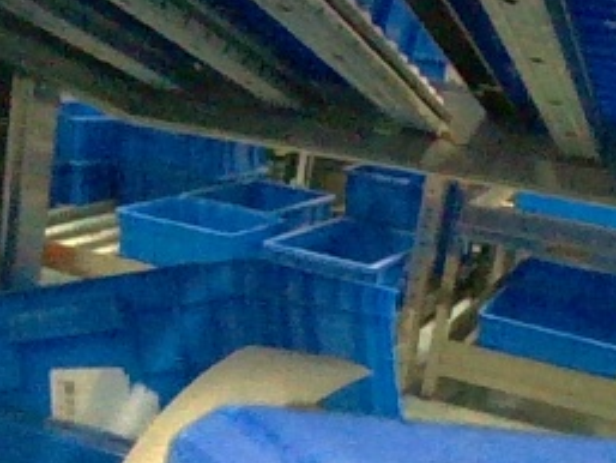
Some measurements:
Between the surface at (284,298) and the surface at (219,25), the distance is 26 centimeters.
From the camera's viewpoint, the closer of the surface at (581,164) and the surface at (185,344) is the surface at (185,344).
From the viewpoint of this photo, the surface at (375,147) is 107 centimeters away.
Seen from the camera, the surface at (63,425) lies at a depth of 76 centimeters.
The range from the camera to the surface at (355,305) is 98 centimeters.
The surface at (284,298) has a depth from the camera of 80 centimeters.
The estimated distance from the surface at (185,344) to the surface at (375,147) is 39 centimeters.
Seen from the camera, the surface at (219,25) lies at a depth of 90 centimeters.
